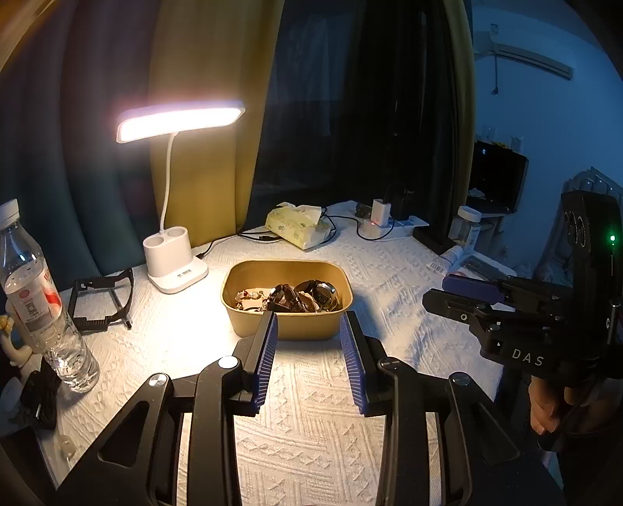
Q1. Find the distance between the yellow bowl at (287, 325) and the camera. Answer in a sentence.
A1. The distance from the camera to the yellow bowl at (287, 325) comes out to 10.6 in.

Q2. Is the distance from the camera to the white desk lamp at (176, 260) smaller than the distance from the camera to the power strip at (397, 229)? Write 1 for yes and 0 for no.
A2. 1

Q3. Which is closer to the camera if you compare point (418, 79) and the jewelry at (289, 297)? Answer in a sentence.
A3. Between point (418, 79) and the jewelry at (289, 297), the one closer to the camera is the jewelry at (289, 297).

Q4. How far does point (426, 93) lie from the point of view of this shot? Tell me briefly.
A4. The distance from the camera to point (426, 93) is 32.3 in.

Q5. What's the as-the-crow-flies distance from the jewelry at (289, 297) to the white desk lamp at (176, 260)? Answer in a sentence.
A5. A straight line from the jewelry at (289, 297) to the white desk lamp at (176, 260) would be 9.0 in long.

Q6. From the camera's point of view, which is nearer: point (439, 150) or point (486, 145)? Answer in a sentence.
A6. In this photo, of point (439, 150) and point (486, 145), the one closer to the camera is point (439, 150).

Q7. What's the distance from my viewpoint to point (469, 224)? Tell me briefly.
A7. Point (469, 224) sits 19.1 in from the camera.

